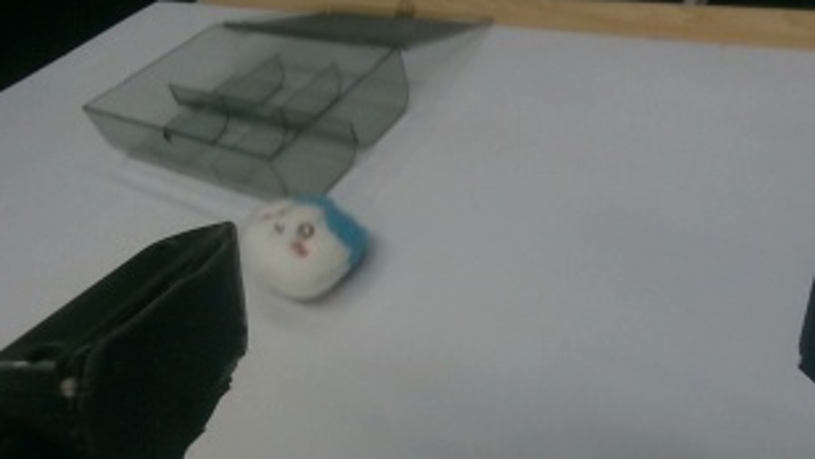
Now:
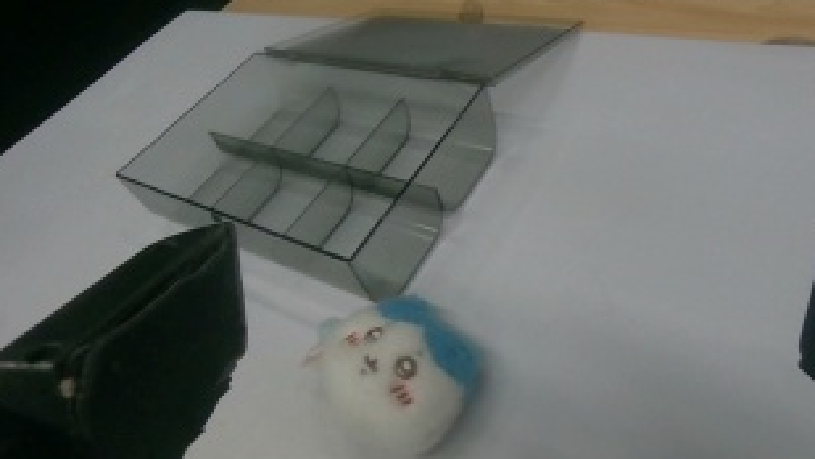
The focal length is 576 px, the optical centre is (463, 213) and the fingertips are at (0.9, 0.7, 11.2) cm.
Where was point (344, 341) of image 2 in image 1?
[261, 216]
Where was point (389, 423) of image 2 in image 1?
[288, 268]
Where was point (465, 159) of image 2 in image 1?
[380, 111]
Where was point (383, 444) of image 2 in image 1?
[283, 286]
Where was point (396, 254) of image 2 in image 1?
[316, 174]
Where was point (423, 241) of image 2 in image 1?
[339, 167]
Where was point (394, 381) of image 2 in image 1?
[295, 239]
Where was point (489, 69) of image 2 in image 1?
[404, 39]
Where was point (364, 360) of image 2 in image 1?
[274, 226]
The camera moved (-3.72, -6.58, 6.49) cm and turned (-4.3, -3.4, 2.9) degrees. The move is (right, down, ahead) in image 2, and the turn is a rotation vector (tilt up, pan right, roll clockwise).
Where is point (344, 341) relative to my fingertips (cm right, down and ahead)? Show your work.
Same point in image 1: (261, 216)
Lens distortion: small
With the camera's turn undone = (261, 216) rotated by (4.3, 3.4, -2.9) degrees = (298, 182)
Shift in y = 182 - 341 = -159 px
Pixels from centre = 182 - 213 = -31 px
Depth = (focal length * move down - pixels from centre * move ahead) / shift = (576 * (-6.58) - (-31) * 6.49) / (-159) = (-3790.08 - (-201.19)) / (-159) = -3588.89 / (-159) = 22.6 cm
Right of the camera = (x - centre x) * depth / focal length = (344 - 463) * 22.6 / 576 = -4.7 cm
Down from the camera = (y - centre y) * depth / focal length = (341 - 213) * 22.6 / 576 = 5.0 cm
Offset = (right, down, depth) - fingertips = (-4.7, 5.0, 22.6) - (0.9, 0.7, 11.2) = (-5.6, 4.3, 11.4) cm
Between the fingers? no
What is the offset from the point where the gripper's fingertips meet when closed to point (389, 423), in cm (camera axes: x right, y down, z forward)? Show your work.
Same point in image 1: (288, 268)
Lens distortion: small
With the camera's turn undone = (288, 268) rotated by (4.3, 3.4, -2.9) degrees = (327, 232)
Shift in y = 232 - 423 = -191 px
Pixels from centre = 232 - 213 = 19 px
Depth = (focal length * move down - pixels from centre * move ahead) / shift = (576 * (-6.58) - 19 * 6.49) / (-191) = (-3790.08 - 123.31) / (-191) = -3913.39 / (-191) = 20.5 cm
Right of the camera = (x - centre x) * depth / focal length = (389 - 463) * 20.5 / 576 = -2.6 cm
Down from the camera = (y - centre y) * depth / focal length = (423 - 213) * 20.5 / 576 = 7.5 cm
Offset = (right, down, depth) - fingertips = (-2.6, 7.5, 20.5) - (0.9, 0.7, 11.2) = (-3.5, 6.8, 9.3) cm
Between the fingers? no
